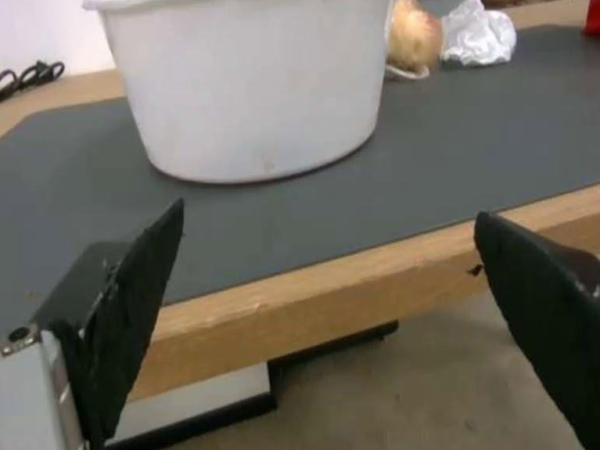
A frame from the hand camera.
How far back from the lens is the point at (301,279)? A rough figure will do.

about 17 cm

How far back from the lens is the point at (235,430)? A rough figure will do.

about 105 cm

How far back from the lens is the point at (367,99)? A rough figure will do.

about 26 cm

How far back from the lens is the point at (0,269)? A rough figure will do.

about 19 cm

